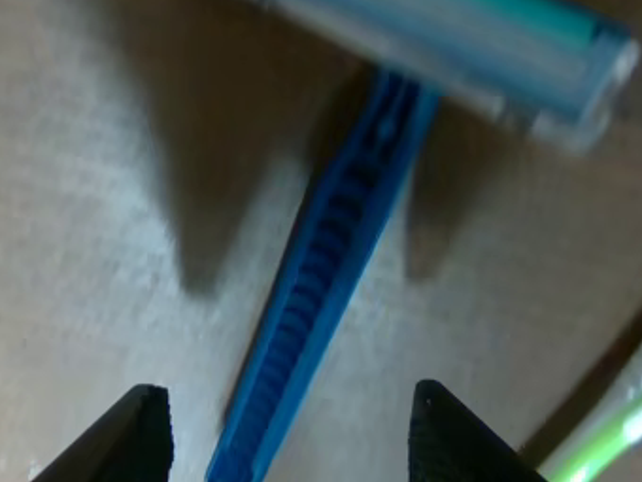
1. Lateral offset direction of the razor at pixel [471, 40] relative to the TCP: left or right?
Hmm, right.
